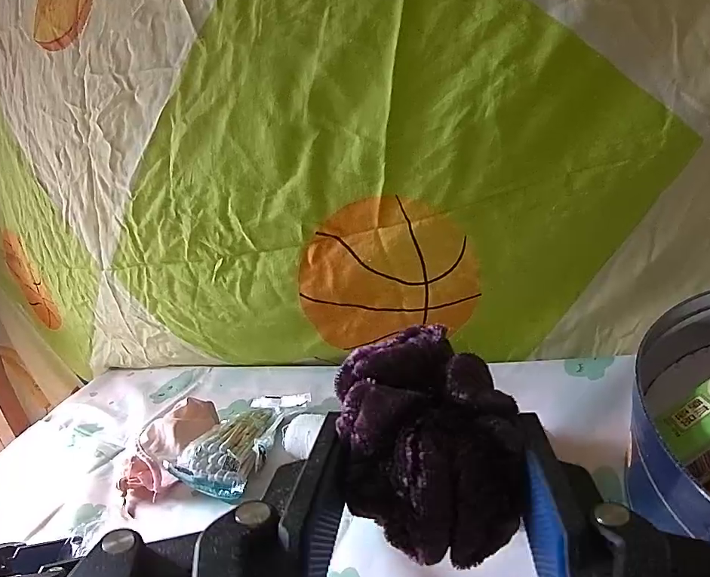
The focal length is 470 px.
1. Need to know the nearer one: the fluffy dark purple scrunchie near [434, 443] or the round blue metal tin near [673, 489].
fluffy dark purple scrunchie
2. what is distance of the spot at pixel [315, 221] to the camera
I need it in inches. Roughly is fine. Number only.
14
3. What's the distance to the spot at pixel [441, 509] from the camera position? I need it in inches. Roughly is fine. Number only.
4
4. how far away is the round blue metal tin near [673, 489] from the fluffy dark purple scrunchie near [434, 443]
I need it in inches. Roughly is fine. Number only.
5
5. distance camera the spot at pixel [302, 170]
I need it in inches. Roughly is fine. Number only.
13
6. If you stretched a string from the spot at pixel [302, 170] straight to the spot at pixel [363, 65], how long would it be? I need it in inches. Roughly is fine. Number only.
4
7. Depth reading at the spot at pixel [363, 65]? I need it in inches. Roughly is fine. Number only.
11
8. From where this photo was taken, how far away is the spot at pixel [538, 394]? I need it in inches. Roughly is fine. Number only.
12
